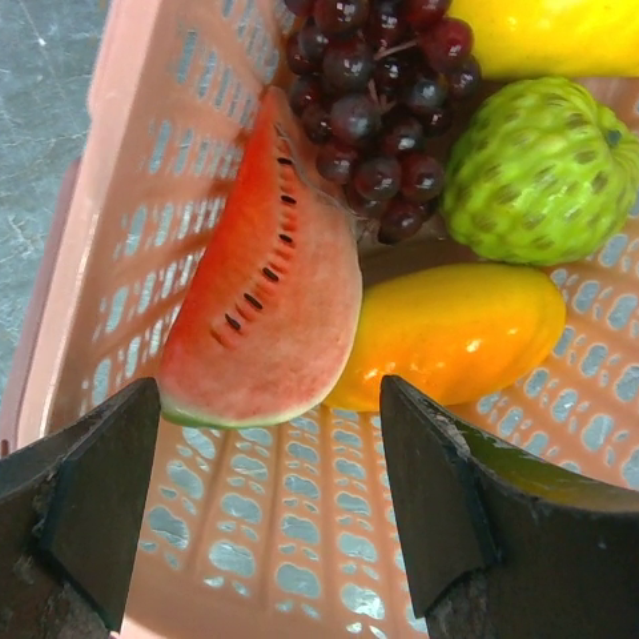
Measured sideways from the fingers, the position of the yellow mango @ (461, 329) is 7.8 centimeters to the right.
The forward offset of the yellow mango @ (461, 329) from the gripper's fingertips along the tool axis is 5.0 centimeters.
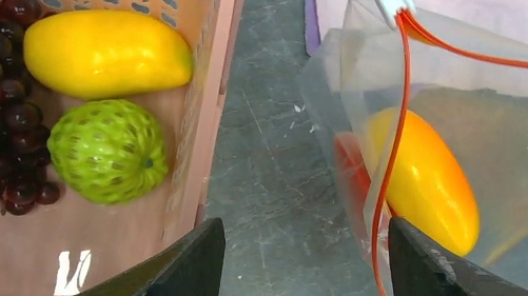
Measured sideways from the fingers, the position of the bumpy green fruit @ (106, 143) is 12.7 centimeters to the left.
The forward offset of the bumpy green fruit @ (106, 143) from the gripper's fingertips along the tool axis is 10.2 centimeters.
